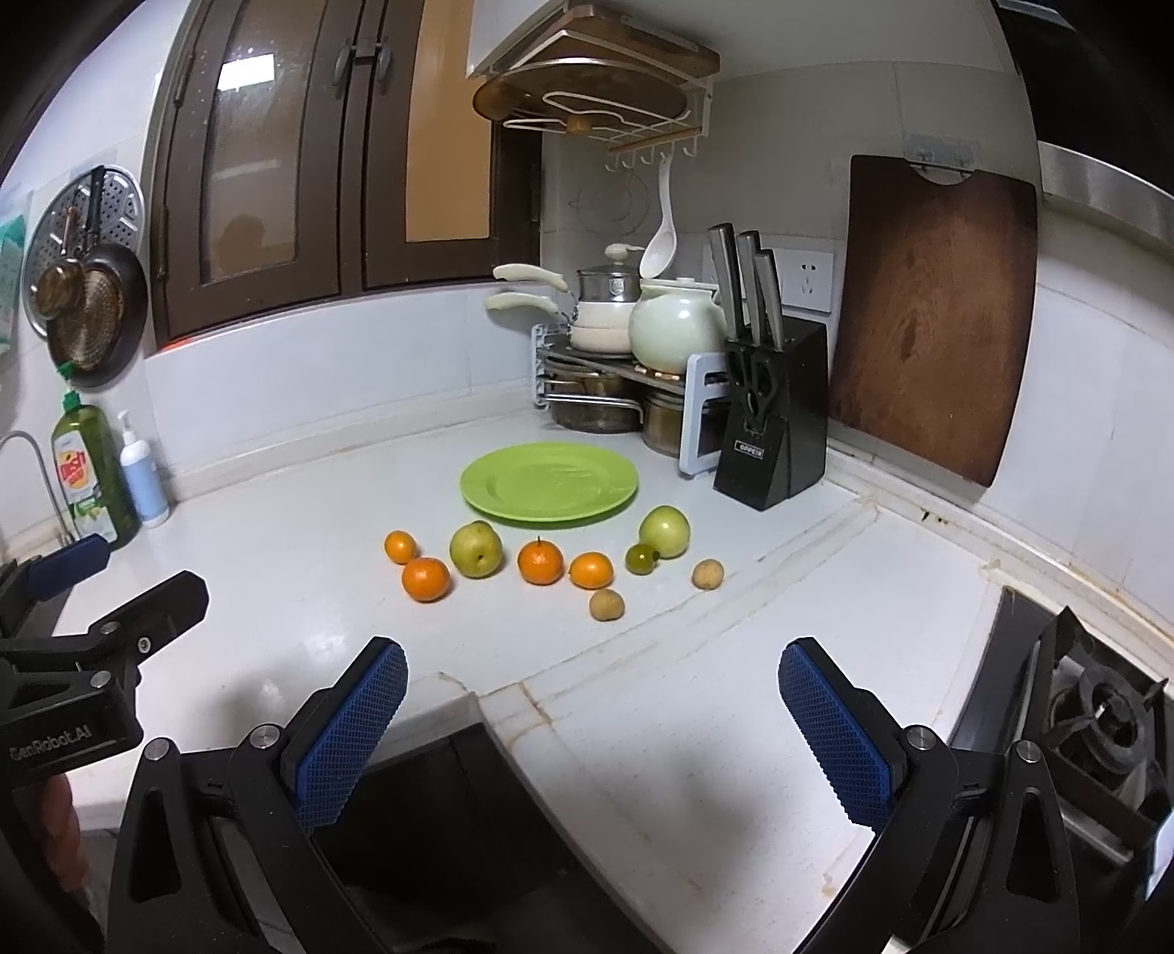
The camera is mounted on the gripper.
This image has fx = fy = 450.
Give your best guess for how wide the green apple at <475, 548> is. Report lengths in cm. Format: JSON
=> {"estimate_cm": 5}
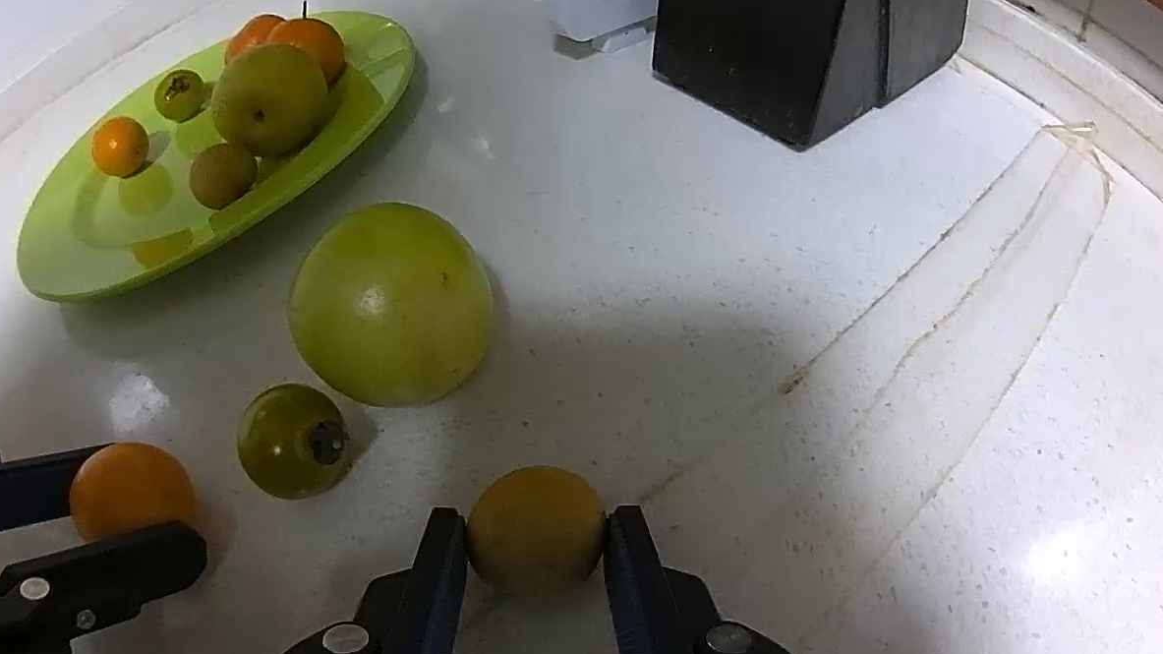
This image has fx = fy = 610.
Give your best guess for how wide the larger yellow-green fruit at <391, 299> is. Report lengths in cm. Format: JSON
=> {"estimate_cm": 5}
